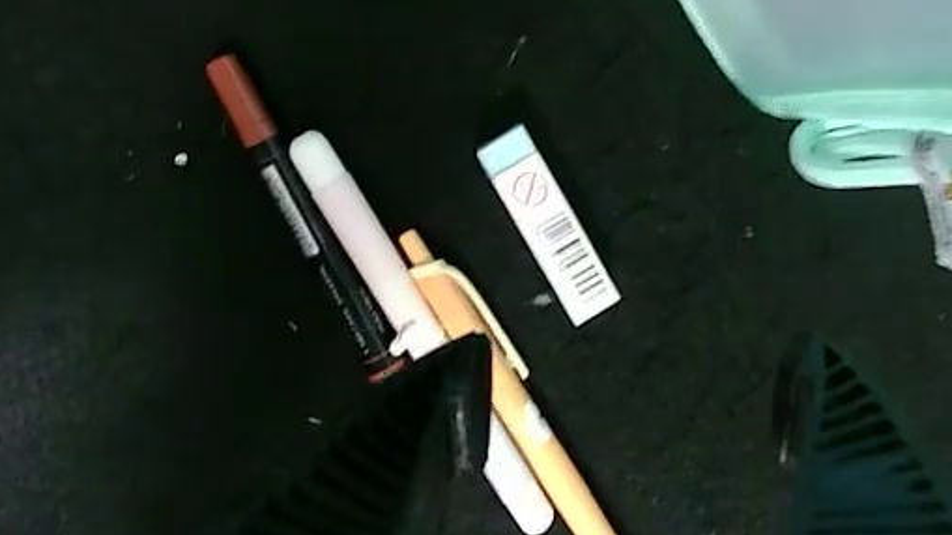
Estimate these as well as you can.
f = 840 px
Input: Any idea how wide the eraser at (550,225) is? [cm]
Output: About 1.8 centimeters.
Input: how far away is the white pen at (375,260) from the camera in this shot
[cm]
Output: Roughly 25.3 centimeters.
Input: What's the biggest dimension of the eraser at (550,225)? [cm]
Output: I'd put the eraser at (550,225) at 6.5 centimeters.
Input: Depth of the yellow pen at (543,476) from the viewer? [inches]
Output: The camera is 10.6 inches from the yellow pen at (543,476).
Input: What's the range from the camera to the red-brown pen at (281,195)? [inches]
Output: 9.9 inches or so.
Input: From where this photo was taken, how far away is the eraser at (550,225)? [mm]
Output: About 262 millimeters from the camera.
